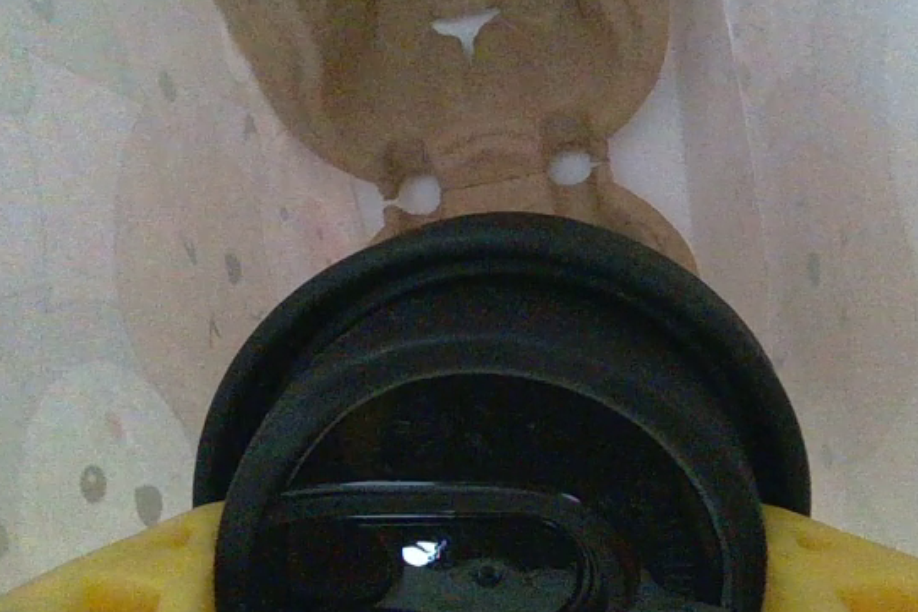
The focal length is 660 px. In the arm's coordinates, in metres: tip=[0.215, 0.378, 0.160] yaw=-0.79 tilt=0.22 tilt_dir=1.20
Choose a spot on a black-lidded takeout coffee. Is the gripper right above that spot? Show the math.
Black-lidded takeout coffee: pixel (496, 387)
Going straight down, the gripper lands at: (504, 545)
Error right in the image ≈ 0.000 m
Error up in the image ≈ 0.027 m
Image right, in the arm's axes = (cos(yaw), sin(yaw)) = (cos(-0.79), sin(-0.79)) = (0.704, -0.710)
Image up, in the arm's axes = (-sin(yaw), cos(yaw)) = (0.710, 0.704)
Move = error right × image right + error up × image up = 0.000 × (0.704, -0.710) + 0.027 × (0.710, 0.704) = (0.019, 0.019) m
Goal = tip + move = (0.215, 0.378) + (0.019, 0.019) = (0.234, 0.397) m
Length of the move = √(0.019² + 0.019²) = 0.027 m
Lined up (within 0.02 m)? 0.027 ≥ 0.02, so no
